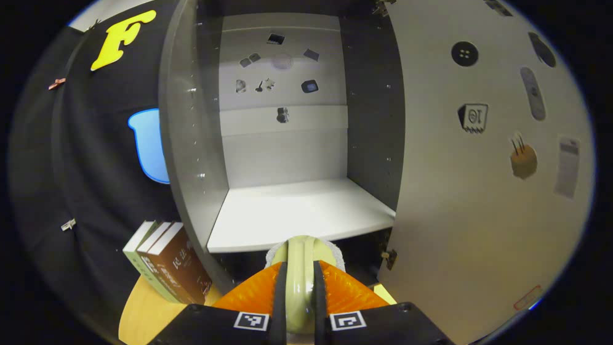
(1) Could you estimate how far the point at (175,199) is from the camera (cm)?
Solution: 22.4 centimeters
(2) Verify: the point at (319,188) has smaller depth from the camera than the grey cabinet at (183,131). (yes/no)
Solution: No
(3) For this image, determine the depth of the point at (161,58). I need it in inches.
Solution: 6.3 inches
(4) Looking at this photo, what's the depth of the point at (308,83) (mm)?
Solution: 509 millimeters
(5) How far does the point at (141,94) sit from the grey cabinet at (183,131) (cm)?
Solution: 50.5 centimeters
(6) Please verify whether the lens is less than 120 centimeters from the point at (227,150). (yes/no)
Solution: Yes
